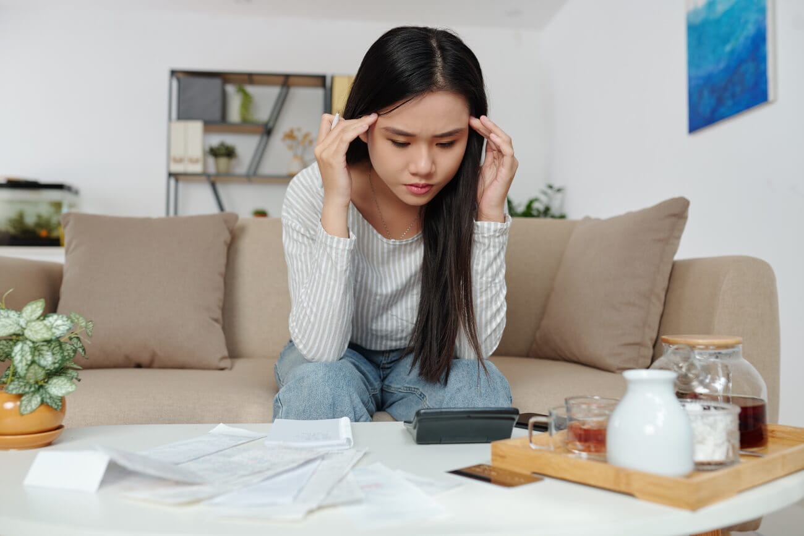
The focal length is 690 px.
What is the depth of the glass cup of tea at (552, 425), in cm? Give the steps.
Edge pixels: (553, 407), (553, 450)
Actual size ≈ 5.4 cm
Size in the image = 450 - 407 = 43 px
Distance = focal length * actual size / size in the image = 690 * 5.4 / 43 = 86.7 cm
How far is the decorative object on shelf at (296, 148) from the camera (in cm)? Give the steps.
Edge pixels: (293, 127), (293, 175)
Actual size ≈ 35.6 cm
Size in the image = 175 - 127 = 48 px
Distance = focal length * actual size / size in the image = 690 * 35.6 / 48 = 511.8 cm
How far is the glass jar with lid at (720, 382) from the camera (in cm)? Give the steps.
Edge pixels: (660, 337), (767, 423)
Actual size ≈ 17.9 cm
Size in the image = sqrt((767 - 660)^2 + (423 - 337)^2) = 137 px
Distance = focal length * actual size / size in the image = 690 * 17.9 / 137 = 90.2 cm
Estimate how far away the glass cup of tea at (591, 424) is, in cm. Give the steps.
Edge pixels: (593, 396), (594, 459)
Actual size ≈ 7.6 cm
Size in the image = sqrt((594 - 593)^2 + (459 - 396)^2) = 63 px
Distance = focal length * actual size / size in the image = 690 * 7.6 / 63 = 83.2 cm
